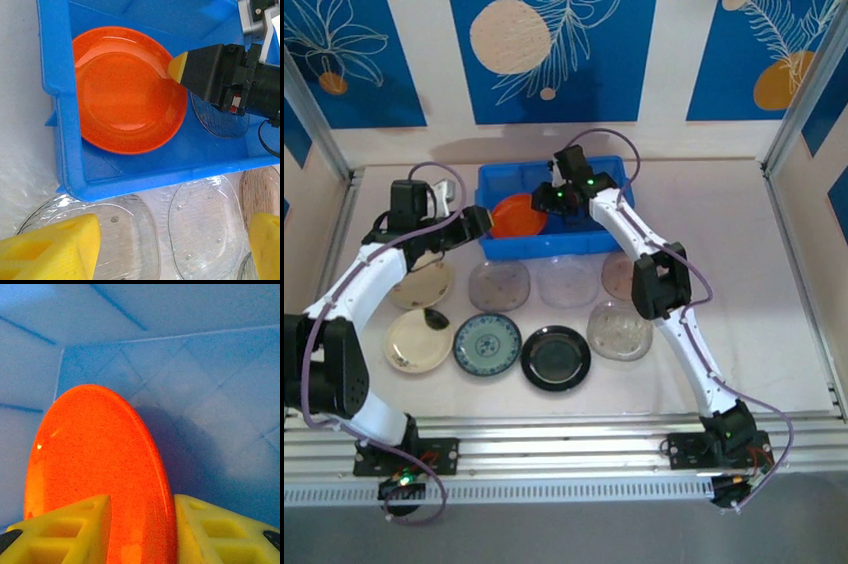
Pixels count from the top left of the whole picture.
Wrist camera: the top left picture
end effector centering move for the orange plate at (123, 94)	0.059 m to the left, then 0.002 m up.
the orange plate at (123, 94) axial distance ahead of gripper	0.201 m.
